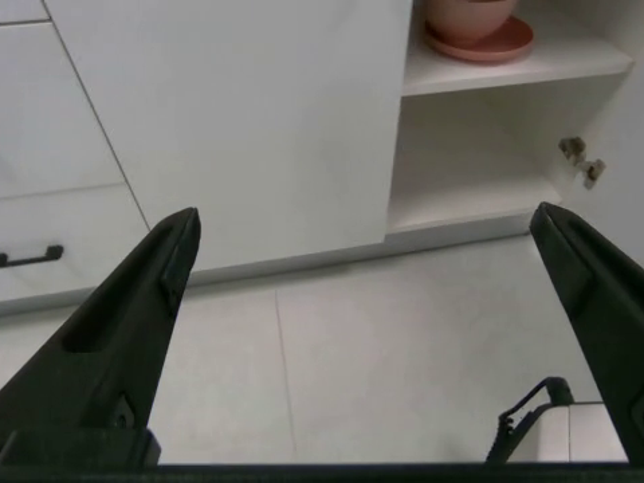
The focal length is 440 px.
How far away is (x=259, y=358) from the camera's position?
2.541ft

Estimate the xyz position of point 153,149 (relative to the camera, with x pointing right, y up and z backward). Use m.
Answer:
(-0.219, 0.120, -0.577)

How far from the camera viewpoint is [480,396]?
72.2 centimetres

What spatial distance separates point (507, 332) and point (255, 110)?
596 millimetres

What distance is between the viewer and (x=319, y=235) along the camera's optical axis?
0.765m

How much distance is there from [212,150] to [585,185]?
65.9cm

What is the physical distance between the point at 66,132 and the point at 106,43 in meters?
0.129

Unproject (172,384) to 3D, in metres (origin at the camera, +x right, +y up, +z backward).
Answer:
(-0.253, -0.243, -0.746)

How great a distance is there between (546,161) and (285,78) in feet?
1.975

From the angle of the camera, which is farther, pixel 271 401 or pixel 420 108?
pixel 420 108

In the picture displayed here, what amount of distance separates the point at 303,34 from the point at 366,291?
503mm

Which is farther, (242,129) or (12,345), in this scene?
(12,345)

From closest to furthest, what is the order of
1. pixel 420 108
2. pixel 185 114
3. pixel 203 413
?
1. pixel 185 114
2. pixel 203 413
3. pixel 420 108

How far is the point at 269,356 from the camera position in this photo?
0.776 meters

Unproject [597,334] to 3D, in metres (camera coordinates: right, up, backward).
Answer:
(0.063, -0.021, -0.097)

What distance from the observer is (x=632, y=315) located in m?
0.085

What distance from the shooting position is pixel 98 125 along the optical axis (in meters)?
0.539

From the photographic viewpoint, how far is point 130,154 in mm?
576

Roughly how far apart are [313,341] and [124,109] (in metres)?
0.484

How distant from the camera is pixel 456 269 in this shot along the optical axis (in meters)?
0.891

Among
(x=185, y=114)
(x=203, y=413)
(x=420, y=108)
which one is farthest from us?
(x=420, y=108)

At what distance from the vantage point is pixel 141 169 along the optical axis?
23.47 inches
